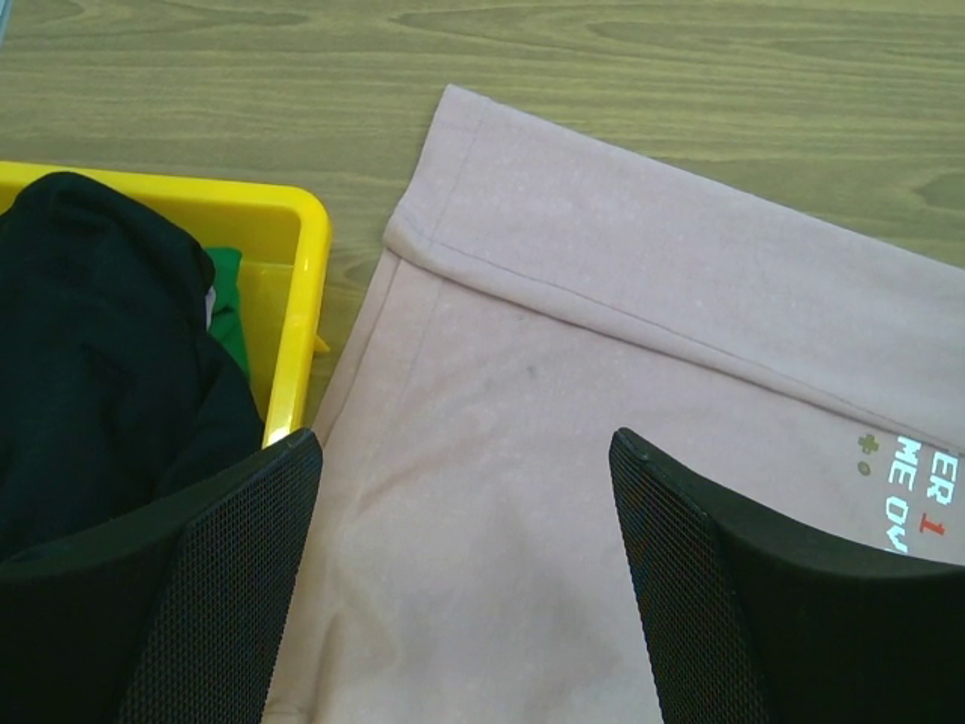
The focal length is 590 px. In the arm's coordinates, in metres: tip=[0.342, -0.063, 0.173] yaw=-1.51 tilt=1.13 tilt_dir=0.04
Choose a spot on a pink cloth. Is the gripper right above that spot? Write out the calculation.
Pink cloth: pixel (570, 290)
Going straight down, the gripper lands at: (460, 484)
Gap right in the picture ≈ 0.058 m
Gap up in the picture ≈ 0.104 m
Picture right, in the arm's axes = (cos(yaw), sin(yaw)) = (cos(-1.51), sin(-1.51)) = (0.061, -0.998)
Picture up, in the arm's axes = (-sin(yaw), cos(yaw)) = (0.998, 0.061)
Move = gap right × picture right + gap up × picture up = 0.058 × (0.061, -0.998) + 0.104 × (0.998, 0.061) = (0.107, -0.052) m
Goal = tip + move = (0.342, -0.063) + (0.107, -0.052) = (0.449, -0.115) m
Distance to move = √(0.107² + (-0.052)²) = 0.119 m
Lined up (within 0.02 m)? 0.119 ≥ 0.02, so no
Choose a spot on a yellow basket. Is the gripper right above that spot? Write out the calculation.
Yellow basket: pixel (279, 230)
Going straight down, the gripper lands at: (460, 484)
Gap right in the picture ≈ -0.088 m
Gap up in the picture ≈ 0.118 m
Picture right, in the arm's axes = (cos(yaw), sin(yaw)) = (cos(-1.51), sin(-1.51)) = (0.061, -0.998)
Picture up, in the arm's axes = (-sin(yaw), cos(yaw)) = (0.998, 0.061)
Move = gap right × picture right + gap up × picture up = -0.088 × (0.061, -0.998) + 0.118 × (0.998, 0.061) = (0.112, 0.095) m
Goal = tip + move = (0.342, -0.063) + (0.112, 0.095) = (0.454, 0.032) m
Distance to move = √(0.112² + 0.095²) = 0.147 m
Lined up (within 0.02 m)? 0.147 ≥ 0.02, so no
